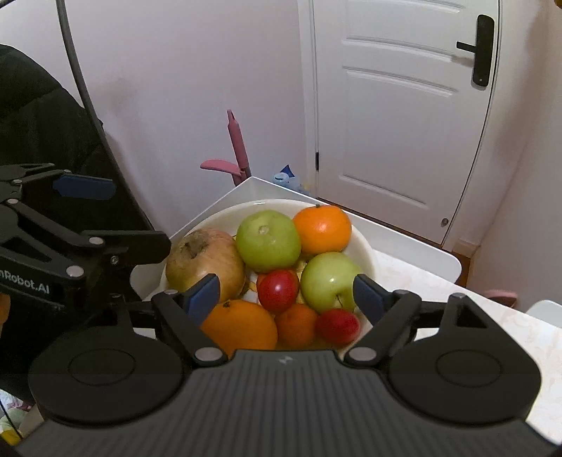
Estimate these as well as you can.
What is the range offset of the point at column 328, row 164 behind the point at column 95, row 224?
By about 90.3 cm.
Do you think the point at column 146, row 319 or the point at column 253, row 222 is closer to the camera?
The point at column 146, row 319.
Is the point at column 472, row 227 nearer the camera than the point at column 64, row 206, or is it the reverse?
Should be the point at column 64, row 206.
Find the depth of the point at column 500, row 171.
The depth is 78.4 cm.
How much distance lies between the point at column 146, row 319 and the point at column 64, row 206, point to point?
The distance is about 47.0 cm.
